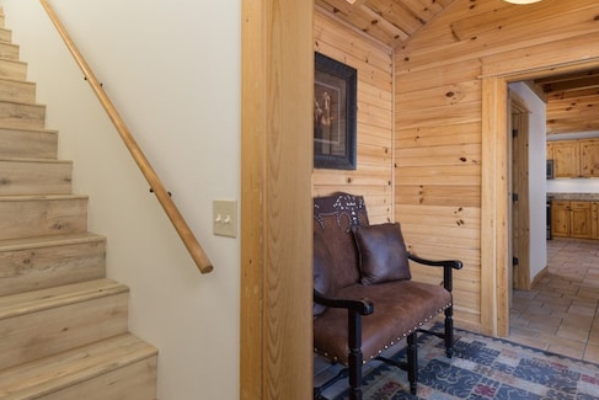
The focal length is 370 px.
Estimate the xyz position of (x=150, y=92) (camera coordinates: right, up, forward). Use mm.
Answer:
(-641, 462, 1552)

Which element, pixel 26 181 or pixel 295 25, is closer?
pixel 295 25

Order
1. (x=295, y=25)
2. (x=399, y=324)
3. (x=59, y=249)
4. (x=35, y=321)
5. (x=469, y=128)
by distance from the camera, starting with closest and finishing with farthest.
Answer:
(x=295, y=25) → (x=35, y=321) → (x=59, y=249) → (x=399, y=324) → (x=469, y=128)

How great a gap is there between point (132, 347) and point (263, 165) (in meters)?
1.08

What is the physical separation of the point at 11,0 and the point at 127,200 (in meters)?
2.74

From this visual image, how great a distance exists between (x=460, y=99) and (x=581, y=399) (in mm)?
2337

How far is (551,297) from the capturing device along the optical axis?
421cm

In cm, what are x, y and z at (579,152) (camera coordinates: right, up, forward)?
(630, 109, 831)

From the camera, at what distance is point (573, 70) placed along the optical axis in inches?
110

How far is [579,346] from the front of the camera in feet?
9.70

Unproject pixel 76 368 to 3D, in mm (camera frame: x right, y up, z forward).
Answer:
(-844, -636, 1402)

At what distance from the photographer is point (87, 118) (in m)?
2.04

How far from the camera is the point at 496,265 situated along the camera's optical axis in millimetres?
3125

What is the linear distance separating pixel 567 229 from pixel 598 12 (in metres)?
7.12

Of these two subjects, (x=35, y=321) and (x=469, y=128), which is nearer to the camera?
(x=35, y=321)

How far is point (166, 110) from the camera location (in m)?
1.46

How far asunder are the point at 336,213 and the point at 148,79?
1624 mm

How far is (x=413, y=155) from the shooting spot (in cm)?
356

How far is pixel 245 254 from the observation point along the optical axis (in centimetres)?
114

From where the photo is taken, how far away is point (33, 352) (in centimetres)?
146

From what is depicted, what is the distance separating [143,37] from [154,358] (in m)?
1.39

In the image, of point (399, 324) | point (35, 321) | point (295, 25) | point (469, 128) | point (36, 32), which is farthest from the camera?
point (469, 128)

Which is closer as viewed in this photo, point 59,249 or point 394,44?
point 59,249
